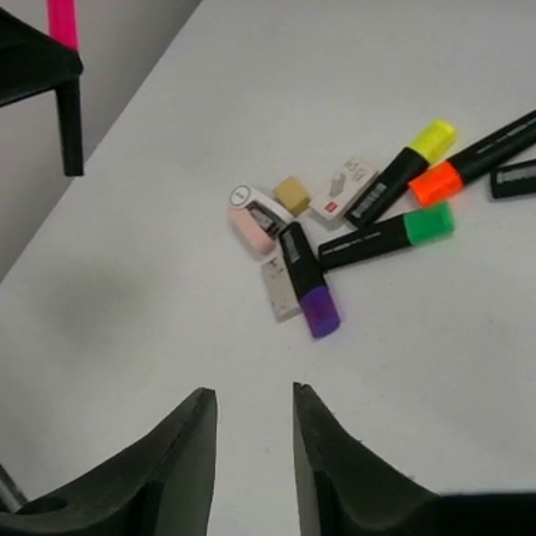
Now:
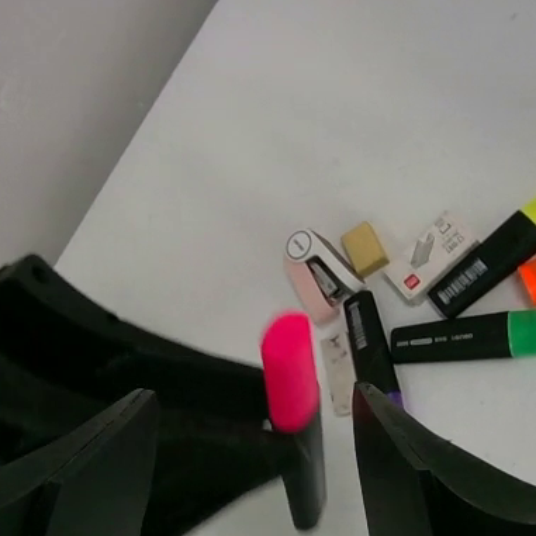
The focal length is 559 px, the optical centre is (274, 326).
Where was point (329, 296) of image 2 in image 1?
[267, 229]
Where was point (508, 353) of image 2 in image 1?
[408, 243]
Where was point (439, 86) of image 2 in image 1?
[341, 84]
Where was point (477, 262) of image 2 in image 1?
[379, 185]
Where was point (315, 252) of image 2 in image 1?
[254, 198]
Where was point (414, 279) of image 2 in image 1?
[332, 205]
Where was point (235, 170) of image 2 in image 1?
[182, 164]
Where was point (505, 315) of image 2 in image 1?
[402, 217]
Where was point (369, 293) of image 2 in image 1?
[298, 224]
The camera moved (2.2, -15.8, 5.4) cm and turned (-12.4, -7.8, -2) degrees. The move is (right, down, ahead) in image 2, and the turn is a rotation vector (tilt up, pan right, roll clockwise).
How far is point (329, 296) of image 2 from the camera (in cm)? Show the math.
Same point in image 1: (267, 229)
Lens distortion: small
Without the rotation = (267, 229) rotated by (12.4, 7.8, 2) degrees = (352, 97)
Disparity in y = 97 - 296 = -199 px
Pixels from centre = 97 - 326 = -229 px
Depth = (focal length * move down - pixels from centre * move ahead) / disparity = (559 * (-15.8) - (-229) * 5.4) / (-199) = (-8832.2 - (-1236.6)) / (-199) = -7595.6 / (-199) = 38.2 cm
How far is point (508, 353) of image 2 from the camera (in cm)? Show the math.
Same point in image 1: (408, 243)
Lens distortion: small
Without the rotation = (408, 243) rotated by (12.4, 7.8, 2) degrees = (508, 113)
Disparity in y = 113 - 353 = -240 px
Pixels from centre = 113 - 326 = -213 px
Depth = (focal length * move down - pixels from centre * move ahead) / disparity = (559 * (-15.8) - (-213) * 5.4) / (-240) = (-8832.2 - (-1150.2)) / (-240) = -7682 / (-240) = 32.0 cm
